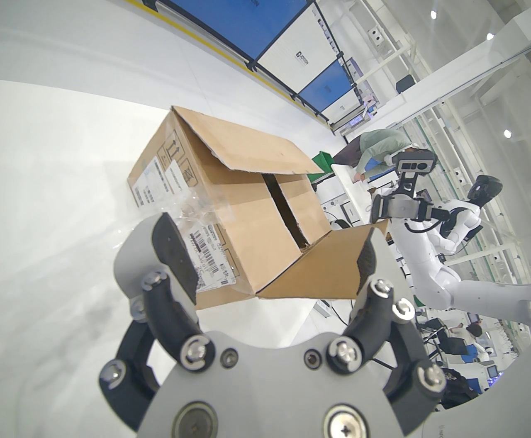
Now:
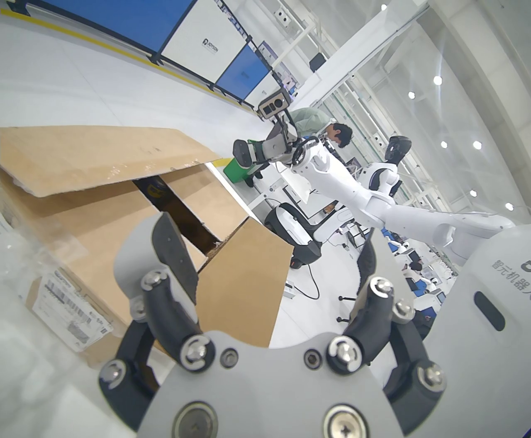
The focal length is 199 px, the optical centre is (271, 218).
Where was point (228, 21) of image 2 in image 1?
[324, 35]
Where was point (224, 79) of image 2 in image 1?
[307, 90]
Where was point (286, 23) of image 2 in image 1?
[378, 41]
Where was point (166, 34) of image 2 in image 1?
[265, 44]
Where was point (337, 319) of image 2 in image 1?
hidden
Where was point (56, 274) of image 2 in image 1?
[208, 227]
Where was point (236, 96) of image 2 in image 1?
[314, 108]
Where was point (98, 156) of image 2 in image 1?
[244, 144]
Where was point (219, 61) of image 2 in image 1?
[306, 73]
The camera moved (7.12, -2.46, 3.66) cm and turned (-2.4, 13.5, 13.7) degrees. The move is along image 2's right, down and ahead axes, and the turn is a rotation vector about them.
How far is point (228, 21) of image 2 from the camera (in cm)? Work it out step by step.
In image 1: (324, 35)
Lens distortion: too large to triangulate
Depth by eye ≈ 251.5 cm
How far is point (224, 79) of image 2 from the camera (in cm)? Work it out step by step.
In image 1: (307, 90)
Lens distortion: small
Without the rotation = (307, 90) rotated by (2.4, -13.5, -13.7) degrees = (227, 78)
Parallax in x = 227 - 224 = 3 px, too small to triangulate
Depth by eye ≈ 355.6 cm
